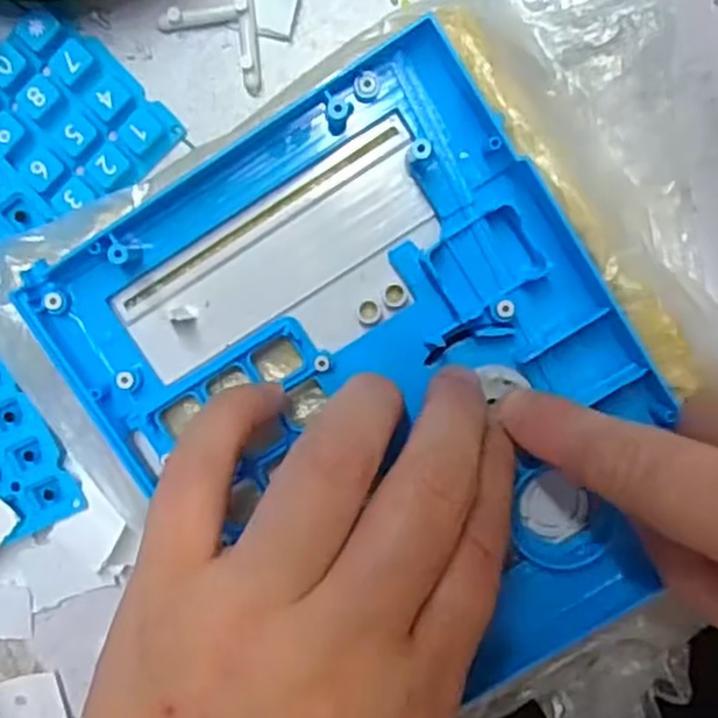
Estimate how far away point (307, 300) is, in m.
0.212
